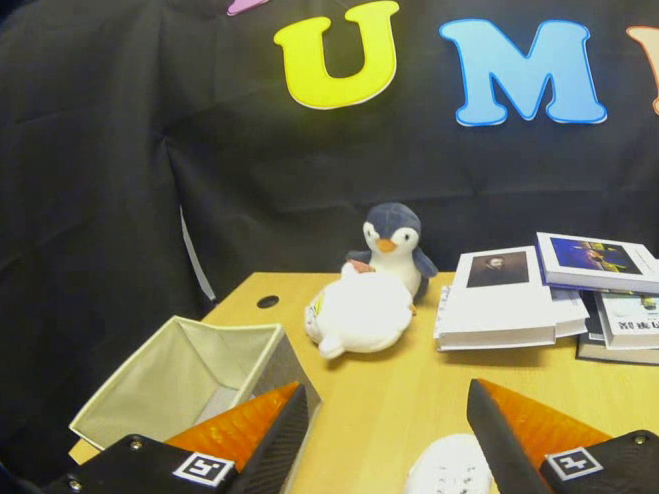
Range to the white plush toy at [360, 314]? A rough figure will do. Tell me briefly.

Relative to the camera, the white plush toy at [360, 314] sits at a depth of 19in.

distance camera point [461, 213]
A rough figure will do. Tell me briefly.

The estimated depth of point [461, 213] from the camera is 29in.

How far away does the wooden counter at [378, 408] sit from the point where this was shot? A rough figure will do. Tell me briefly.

The z-distance from the camera to the wooden counter at [378, 408] is 16in.

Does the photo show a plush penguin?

yes

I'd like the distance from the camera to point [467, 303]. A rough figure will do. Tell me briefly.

The z-distance from the camera to point [467, 303] is 18in.

